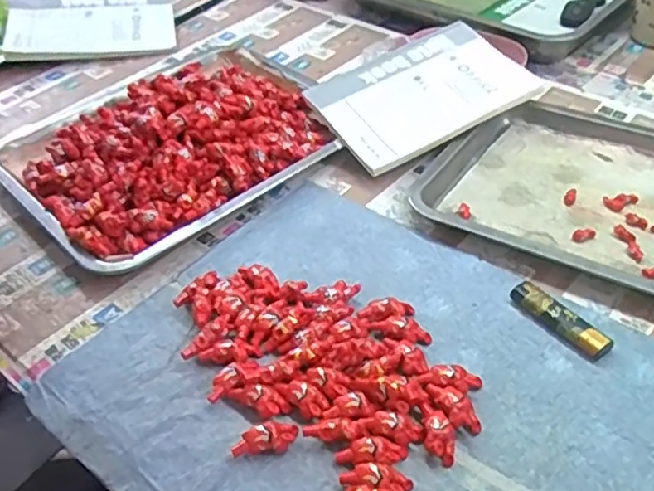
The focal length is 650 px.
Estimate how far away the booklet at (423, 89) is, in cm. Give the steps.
Edges: (304, 97), (543, 83)
True size ≈ 24.2 cm
Size in the image = sqrt((543 - 304)^2 + (97 - 83)^2) = 239 px
Distance from the camera = focal length * true size / size in the image = 650 * 24.2 / 239 = 65.8 cm
